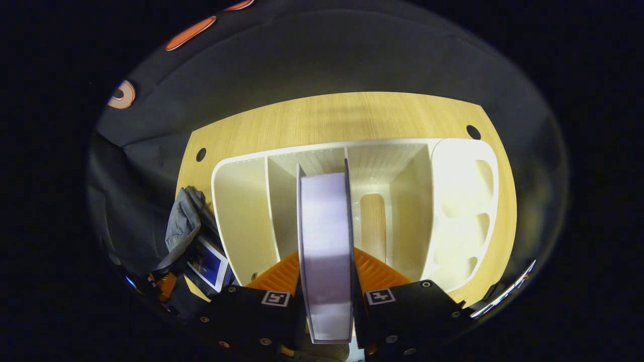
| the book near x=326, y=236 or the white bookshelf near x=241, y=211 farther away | The white bookshelf. |
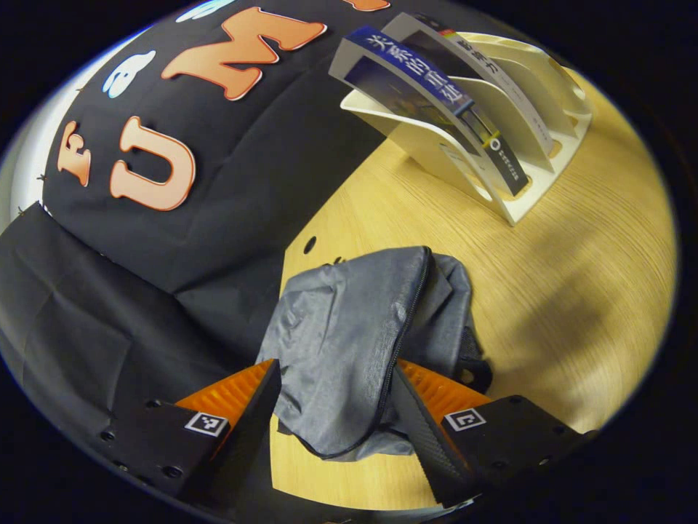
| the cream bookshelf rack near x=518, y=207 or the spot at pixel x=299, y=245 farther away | The spot at pixel x=299, y=245. |
